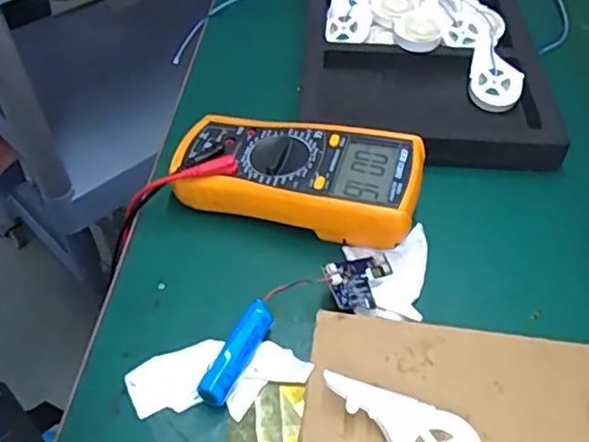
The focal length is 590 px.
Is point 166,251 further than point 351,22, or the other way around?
point 351,22

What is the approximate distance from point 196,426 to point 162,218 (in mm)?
168

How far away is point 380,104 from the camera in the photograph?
21.44 inches

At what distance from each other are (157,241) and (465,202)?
0.804 ft

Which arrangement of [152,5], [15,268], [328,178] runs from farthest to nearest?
[15,268] > [152,5] > [328,178]

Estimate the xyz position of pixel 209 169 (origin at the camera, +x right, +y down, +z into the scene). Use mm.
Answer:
(-61, -37, 423)

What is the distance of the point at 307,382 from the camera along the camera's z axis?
14.12 inches

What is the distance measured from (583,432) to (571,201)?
0.687 feet

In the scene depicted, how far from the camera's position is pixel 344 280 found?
1.283ft

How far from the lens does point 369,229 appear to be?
1.329 ft

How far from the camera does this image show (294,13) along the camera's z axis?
2.018 ft

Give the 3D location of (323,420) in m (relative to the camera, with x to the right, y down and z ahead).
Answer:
(0.017, 0.115, 0.340)

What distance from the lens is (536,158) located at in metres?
0.48

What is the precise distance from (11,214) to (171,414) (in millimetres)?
1024

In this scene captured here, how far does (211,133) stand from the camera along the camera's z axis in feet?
1.53

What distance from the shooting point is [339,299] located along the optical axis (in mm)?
385

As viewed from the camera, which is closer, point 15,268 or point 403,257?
point 403,257

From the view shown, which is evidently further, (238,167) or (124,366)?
(238,167)

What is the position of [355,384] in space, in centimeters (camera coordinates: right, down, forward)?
(3.4, 9.3, 33.4)

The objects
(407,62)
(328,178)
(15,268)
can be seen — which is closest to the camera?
(328,178)

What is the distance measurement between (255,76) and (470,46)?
20.7cm

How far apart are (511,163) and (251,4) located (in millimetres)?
322

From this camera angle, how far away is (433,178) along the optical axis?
0.48m
